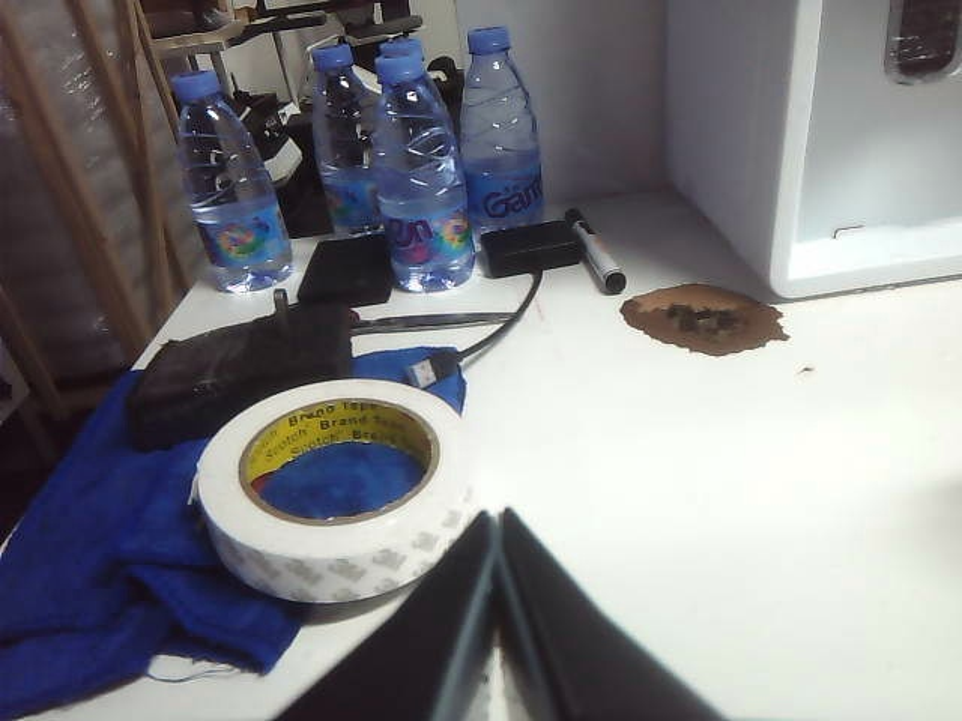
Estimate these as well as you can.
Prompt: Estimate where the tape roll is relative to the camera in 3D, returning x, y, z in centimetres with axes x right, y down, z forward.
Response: -7.7, 7.4, 26.0

